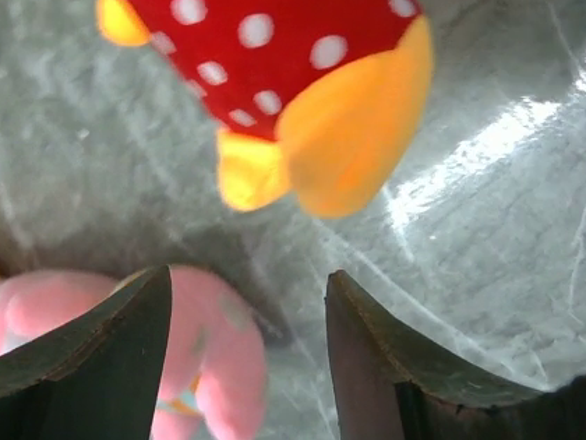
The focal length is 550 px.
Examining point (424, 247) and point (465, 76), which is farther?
point (424, 247)

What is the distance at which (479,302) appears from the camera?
23.1cm

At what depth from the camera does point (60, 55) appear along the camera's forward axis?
0.832 ft

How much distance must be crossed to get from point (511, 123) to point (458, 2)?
44 millimetres

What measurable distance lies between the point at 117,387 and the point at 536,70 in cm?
15.2

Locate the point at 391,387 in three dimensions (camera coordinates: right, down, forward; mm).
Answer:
(13, 23, 75)

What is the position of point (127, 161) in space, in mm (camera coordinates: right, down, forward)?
(-84, -30, 274)

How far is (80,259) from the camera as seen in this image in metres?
0.341

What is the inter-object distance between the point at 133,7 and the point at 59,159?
173 millimetres

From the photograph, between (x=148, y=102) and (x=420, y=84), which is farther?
(x=148, y=102)

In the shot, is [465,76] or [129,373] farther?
[465,76]

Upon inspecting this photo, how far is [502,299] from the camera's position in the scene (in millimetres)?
226

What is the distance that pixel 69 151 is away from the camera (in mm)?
289

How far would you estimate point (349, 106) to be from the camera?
5.23 inches

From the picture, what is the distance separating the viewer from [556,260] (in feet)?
0.677

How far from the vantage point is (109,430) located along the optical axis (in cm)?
9.3

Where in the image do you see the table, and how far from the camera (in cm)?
(465, 172), 20.2 cm

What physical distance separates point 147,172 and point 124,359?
0.182 meters
